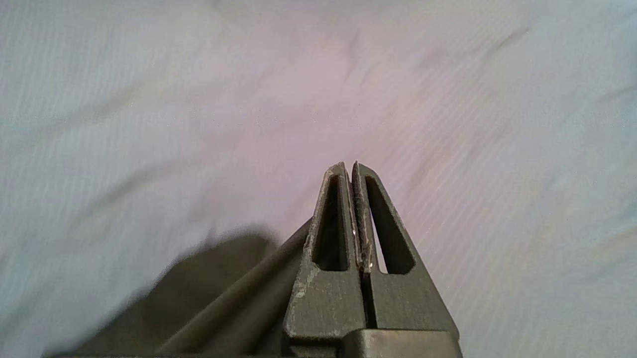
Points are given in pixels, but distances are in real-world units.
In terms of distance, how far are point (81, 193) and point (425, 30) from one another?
0.373m

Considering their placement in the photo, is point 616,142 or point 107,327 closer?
point 107,327

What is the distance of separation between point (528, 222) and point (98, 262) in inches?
12.33

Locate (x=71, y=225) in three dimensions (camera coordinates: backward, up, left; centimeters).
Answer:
(-22.7, -3.2, 17.5)

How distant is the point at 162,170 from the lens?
0.837 ft

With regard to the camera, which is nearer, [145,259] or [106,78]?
[145,259]

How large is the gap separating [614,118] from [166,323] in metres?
0.423

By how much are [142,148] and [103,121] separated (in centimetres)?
4.8

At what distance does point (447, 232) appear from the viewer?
239mm

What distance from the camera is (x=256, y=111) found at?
0.293 m

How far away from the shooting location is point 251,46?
337 millimetres

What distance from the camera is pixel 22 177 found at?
0.244m

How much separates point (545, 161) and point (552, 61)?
0.146 meters

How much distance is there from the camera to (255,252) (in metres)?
0.225

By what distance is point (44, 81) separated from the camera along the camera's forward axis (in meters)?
0.291

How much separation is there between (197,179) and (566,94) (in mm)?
365

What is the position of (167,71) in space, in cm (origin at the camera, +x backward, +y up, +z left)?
(-31.0, 10.6, 14.5)

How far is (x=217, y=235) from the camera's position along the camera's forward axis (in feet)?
0.755

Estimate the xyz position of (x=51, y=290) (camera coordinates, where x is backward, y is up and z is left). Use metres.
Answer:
(-0.205, -0.070, 0.170)

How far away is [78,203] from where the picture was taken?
23.6 cm
